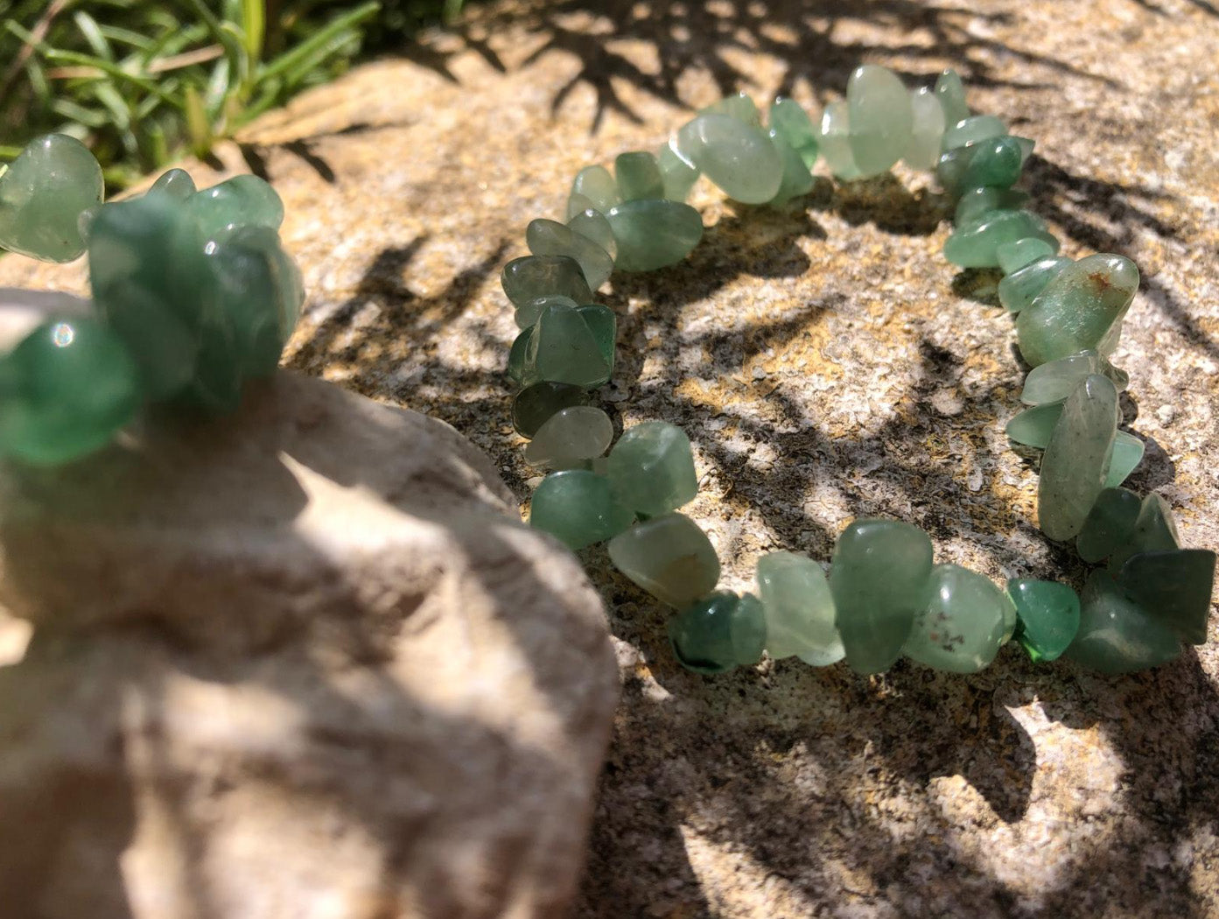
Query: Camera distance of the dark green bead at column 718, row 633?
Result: 5.9 inches
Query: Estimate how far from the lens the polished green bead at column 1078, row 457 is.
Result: 6.3 inches
